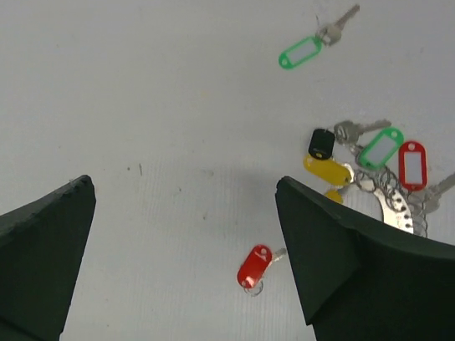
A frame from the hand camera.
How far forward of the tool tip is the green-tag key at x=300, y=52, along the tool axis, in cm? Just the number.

22.6

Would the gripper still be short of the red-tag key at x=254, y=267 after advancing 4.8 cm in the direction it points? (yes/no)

No.

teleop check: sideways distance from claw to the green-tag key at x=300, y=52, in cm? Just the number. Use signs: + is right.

12.5

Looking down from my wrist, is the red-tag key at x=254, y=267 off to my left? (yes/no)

No.

